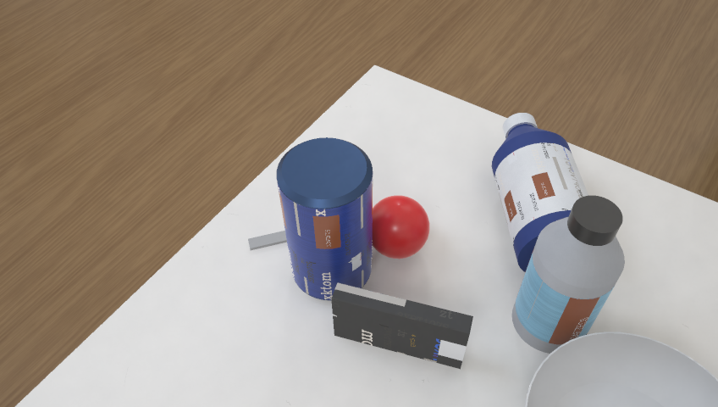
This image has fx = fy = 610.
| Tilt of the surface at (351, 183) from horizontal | 0° |
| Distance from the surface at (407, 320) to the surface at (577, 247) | 12.2 centimetres |
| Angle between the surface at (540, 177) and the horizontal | 18° |
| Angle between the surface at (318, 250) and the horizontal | 90° |
